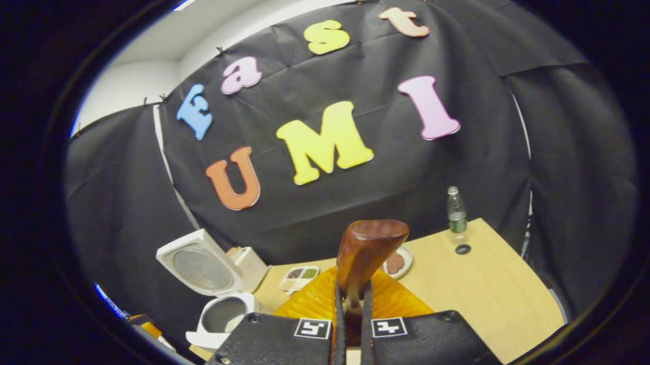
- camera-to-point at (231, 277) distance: 0.430 meters
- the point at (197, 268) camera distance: 0.414 meters
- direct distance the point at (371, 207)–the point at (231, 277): 0.603 meters
